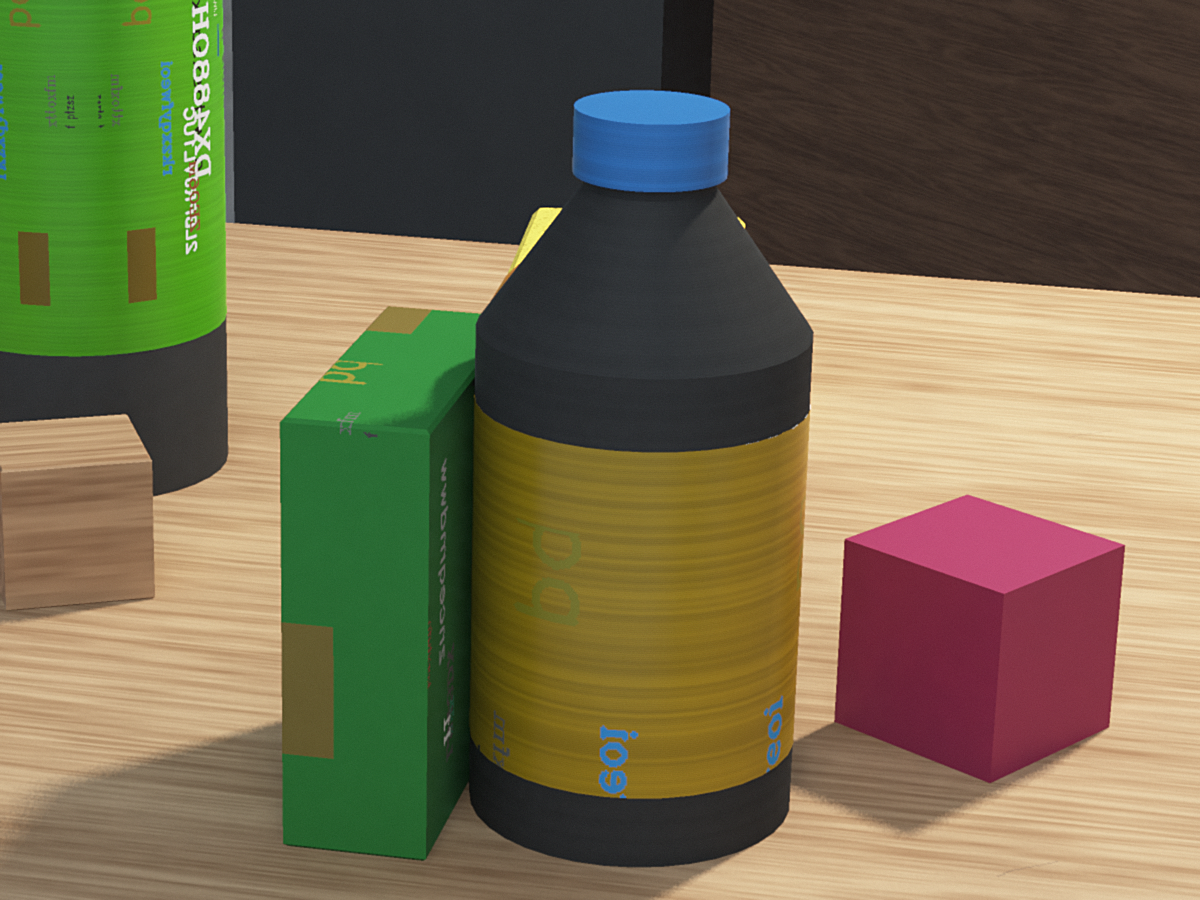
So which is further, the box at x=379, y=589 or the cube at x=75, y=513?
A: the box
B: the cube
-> B
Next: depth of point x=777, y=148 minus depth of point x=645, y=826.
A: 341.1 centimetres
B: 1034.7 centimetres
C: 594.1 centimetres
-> A
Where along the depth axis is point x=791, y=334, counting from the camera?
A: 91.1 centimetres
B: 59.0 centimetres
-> B
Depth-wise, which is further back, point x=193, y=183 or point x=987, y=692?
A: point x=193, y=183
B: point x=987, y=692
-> A
